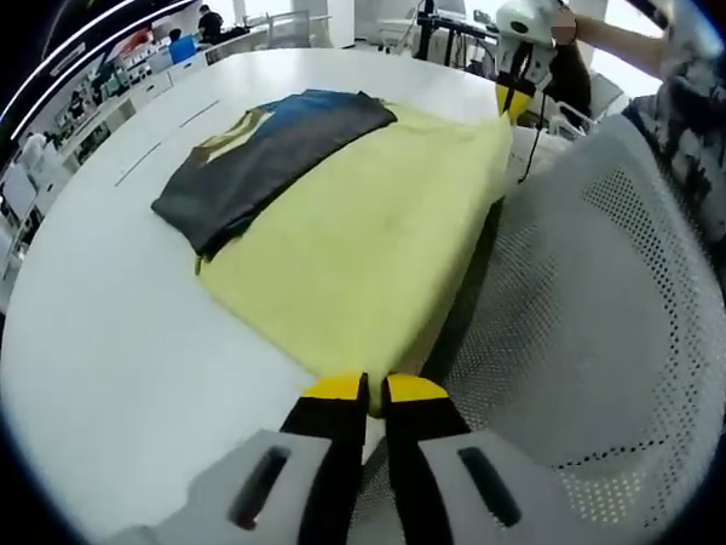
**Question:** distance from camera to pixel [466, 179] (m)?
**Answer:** Looks like 0.209 m.

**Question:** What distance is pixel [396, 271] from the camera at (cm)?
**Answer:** Around 17.0 cm.

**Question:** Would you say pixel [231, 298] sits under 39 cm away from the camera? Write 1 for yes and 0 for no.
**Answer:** 1

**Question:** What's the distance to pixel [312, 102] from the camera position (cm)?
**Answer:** I'd estimate 33.4 cm.

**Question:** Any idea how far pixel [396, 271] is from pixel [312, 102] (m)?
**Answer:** My estimate is 0.329 m.

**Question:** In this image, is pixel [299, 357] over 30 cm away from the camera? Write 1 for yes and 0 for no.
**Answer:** 0

